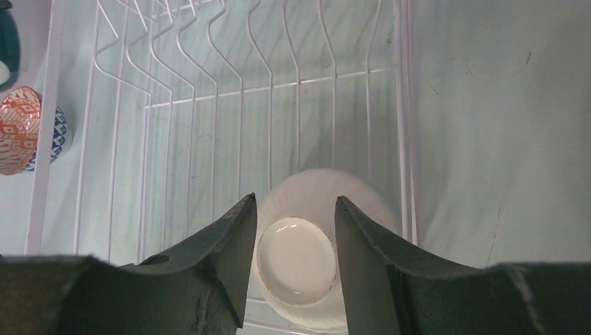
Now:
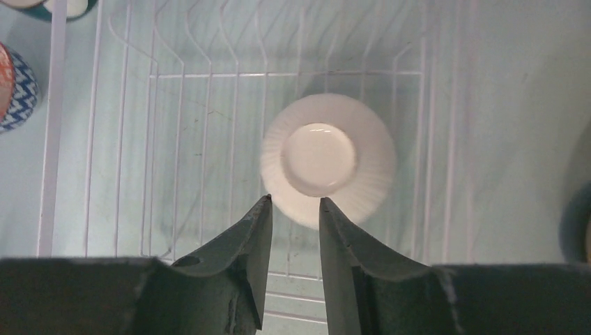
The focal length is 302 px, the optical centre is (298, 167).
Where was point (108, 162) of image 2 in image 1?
[118, 191]
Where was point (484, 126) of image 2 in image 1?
[479, 118]
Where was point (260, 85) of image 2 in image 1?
[242, 103]
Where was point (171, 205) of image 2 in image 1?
[168, 228]
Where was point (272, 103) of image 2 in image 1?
[254, 120]
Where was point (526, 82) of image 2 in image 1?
[526, 60]
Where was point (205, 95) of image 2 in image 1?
[195, 120]
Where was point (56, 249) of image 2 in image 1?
hidden
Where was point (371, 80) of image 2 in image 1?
[348, 83]
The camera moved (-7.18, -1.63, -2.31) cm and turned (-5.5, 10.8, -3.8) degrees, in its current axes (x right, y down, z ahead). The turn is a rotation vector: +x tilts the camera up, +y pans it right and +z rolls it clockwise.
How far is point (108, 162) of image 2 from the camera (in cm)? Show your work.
Match in image 1: (118, 191)
Lens distortion: small
Without the rotation = (118, 191) rotated by (5.5, -10.8, 3.8) degrees = (30, 147)
Parallax in x = 30 − 108 = -78 px
Pixels from centre = 30 − 298 = -268 px
Depth = (focal length × move right − pixels from centre × move ahead) / parallax = (302 × (-7.18) − (-268) × (-2.31)) / (-78) = (-2168.36 − 619.08) / (-78) = -2787.44 / (-78) = 35.7 cm
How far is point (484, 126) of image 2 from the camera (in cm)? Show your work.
Match in image 1: (479, 118)
Lens distortion: small
Without the rotation = (479, 118) rotated by (5.5, -10.8, 3.8) degrees = (415, 103)
Parallax in x = 415 − 484 = -69 px
Pixels from centre = 415 − 298 = 117 px
Depth = (focal length × move right − pixels from centre × move ahead) / parallax = (302 × (-7.18) − 117 × (-2.31)) / (-69) = (-2168.36 − (-270.27)) / (-69) = -1898.09 / (-69) = 27.5 cm
